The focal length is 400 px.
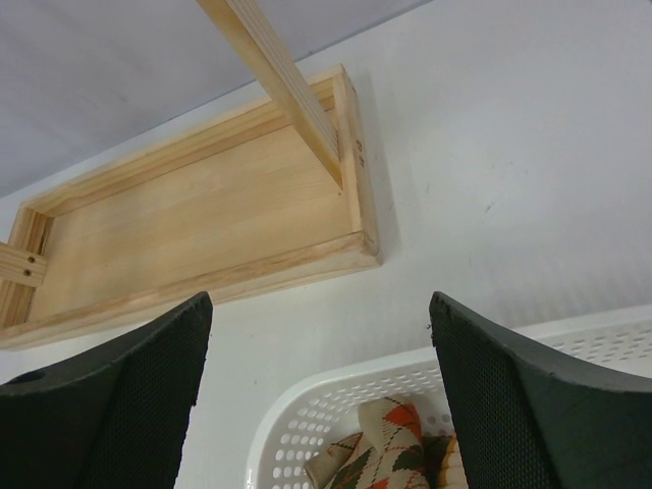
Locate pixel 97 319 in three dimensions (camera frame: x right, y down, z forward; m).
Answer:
(-0.274, 0.089, 0.477)

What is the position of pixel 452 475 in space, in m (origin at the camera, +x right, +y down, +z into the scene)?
(0.078, 0.140, 0.240)

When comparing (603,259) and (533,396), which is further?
(603,259)

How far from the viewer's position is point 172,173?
1.907 ft

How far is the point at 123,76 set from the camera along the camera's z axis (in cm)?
59.8

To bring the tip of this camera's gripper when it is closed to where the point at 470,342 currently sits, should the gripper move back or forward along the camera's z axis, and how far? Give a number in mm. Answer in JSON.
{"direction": "back", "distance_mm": 39}

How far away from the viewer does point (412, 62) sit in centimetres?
48.2

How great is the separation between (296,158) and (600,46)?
13.18 inches

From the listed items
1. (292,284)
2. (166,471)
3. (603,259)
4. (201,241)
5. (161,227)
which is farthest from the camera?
(161,227)

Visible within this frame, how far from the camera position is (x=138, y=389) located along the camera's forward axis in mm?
90

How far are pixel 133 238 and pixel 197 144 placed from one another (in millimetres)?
162

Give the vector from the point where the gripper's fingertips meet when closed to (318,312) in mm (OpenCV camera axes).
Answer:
(-4, 47, 254)

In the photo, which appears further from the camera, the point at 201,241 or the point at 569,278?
the point at 201,241

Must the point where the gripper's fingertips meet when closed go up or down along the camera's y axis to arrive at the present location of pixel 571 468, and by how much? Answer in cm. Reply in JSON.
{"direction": "down", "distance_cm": 1.7}

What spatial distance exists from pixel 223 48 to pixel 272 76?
0.336 meters

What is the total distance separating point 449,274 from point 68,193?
22.92 inches

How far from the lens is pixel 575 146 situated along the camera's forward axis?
36.1cm

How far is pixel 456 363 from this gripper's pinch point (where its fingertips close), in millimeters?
53

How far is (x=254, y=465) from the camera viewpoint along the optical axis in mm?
280

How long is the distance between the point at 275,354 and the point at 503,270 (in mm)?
232

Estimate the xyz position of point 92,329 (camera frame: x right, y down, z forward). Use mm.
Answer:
(-299, 109, 509)

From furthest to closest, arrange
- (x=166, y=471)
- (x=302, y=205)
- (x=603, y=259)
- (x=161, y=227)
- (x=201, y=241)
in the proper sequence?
1. (x=161, y=227)
2. (x=201, y=241)
3. (x=302, y=205)
4. (x=603, y=259)
5. (x=166, y=471)

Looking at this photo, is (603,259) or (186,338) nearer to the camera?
(186,338)

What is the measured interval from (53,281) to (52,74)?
12.17 inches

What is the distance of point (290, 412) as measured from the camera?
29.1cm

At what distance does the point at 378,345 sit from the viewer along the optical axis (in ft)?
1.199

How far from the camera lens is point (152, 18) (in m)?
0.526
